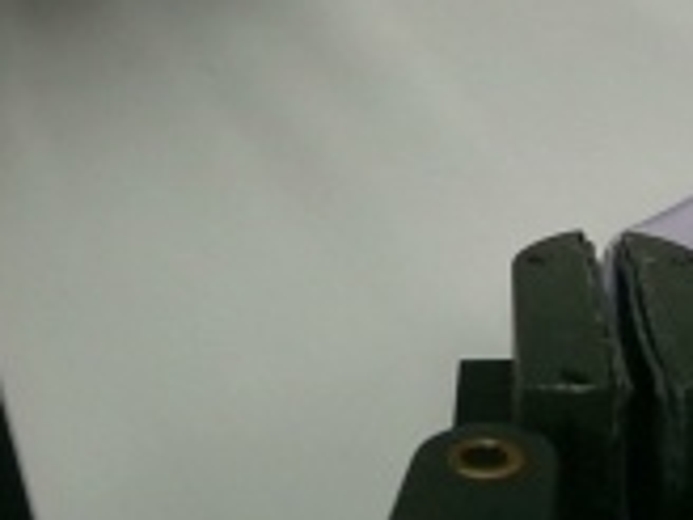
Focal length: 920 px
How long would a straight line from the spot at (433, 48) to the spot at (297, 61) be?
(1) 0.6 inches
(2) 1.1 inches
2
Estimate depth: the spot at (610, 175).
(1) 6.0 inches
(2) 3.0 inches
1
Work out how far the spot at (297, 61) is from the camera's viewpoint.
(1) 11.8 inches
(2) 5.0 inches
(3) 3.3 inches
(4) 7.7 inches
4
Please give distance of the spot at (264, 378) from the spot at (610, 175).
(1) 2.6 inches
(2) 4.0 inches
1
